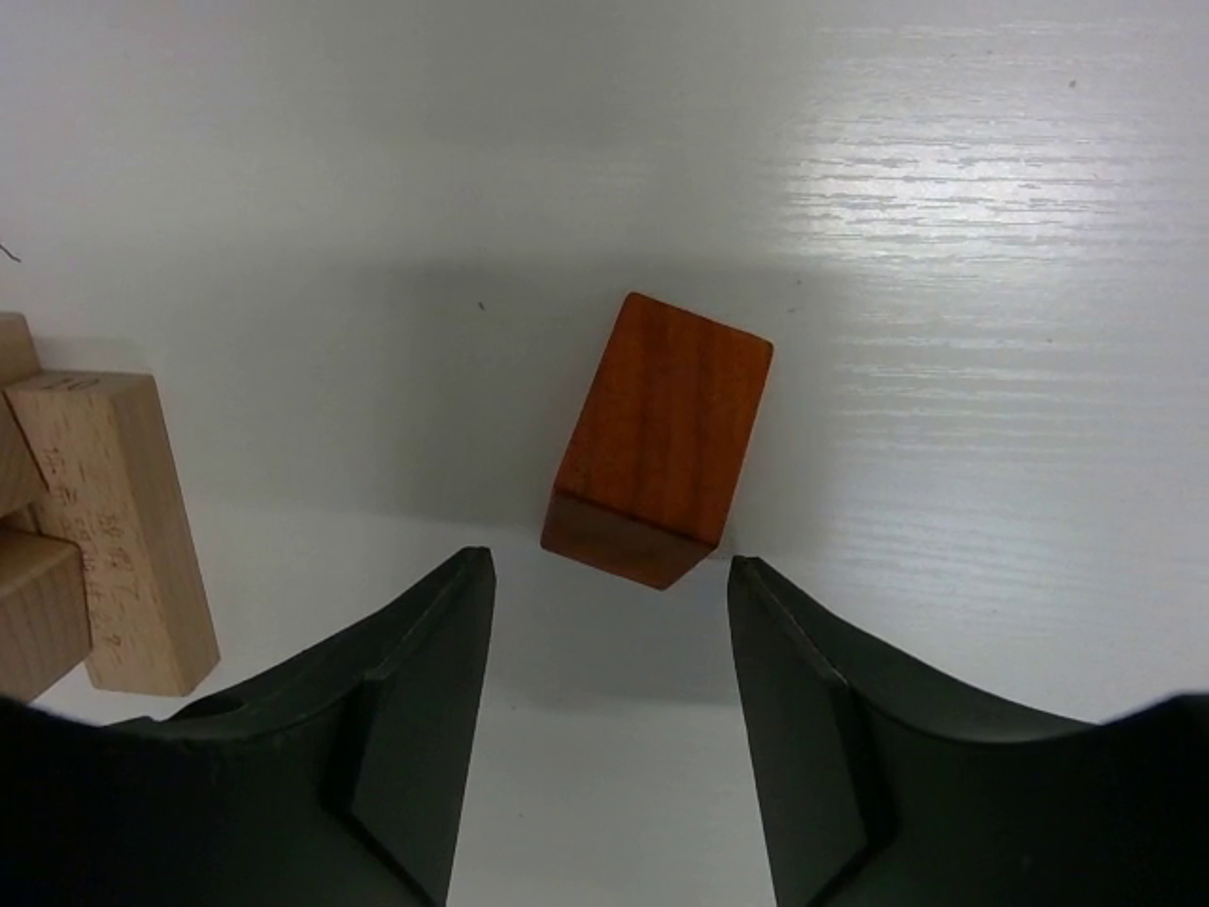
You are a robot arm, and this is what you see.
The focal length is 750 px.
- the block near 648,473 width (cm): 3
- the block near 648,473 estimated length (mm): 54
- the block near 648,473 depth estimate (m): 0.13
